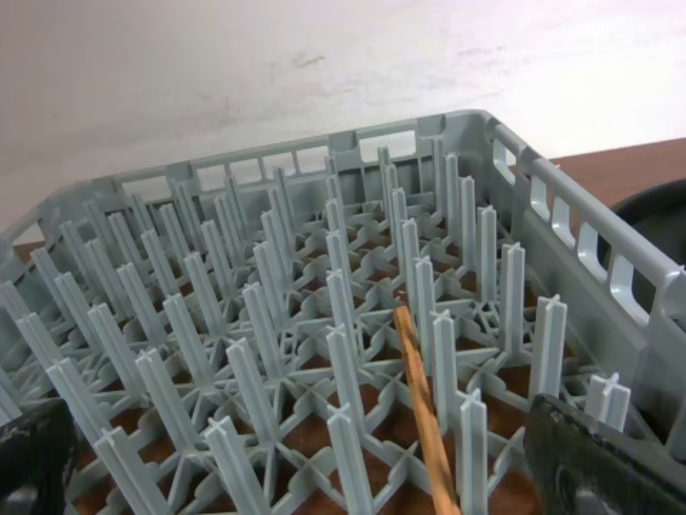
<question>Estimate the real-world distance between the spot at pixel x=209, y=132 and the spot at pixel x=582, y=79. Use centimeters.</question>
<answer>approximately 45.2 centimeters</answer>
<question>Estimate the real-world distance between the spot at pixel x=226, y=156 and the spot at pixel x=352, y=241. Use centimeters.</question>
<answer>approximately 17.2 centimeters</answer>
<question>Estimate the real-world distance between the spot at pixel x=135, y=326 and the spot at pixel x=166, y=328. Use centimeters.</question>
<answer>approximately 3.7 centimeters</answer>
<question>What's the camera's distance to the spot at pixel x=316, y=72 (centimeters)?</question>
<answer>approximately 55.0 centimeters</answer>
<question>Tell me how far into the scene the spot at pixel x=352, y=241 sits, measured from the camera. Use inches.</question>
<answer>approximately 19.1 inches</answer>
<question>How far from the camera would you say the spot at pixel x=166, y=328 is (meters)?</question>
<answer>approximately 0.390 meters</answer>
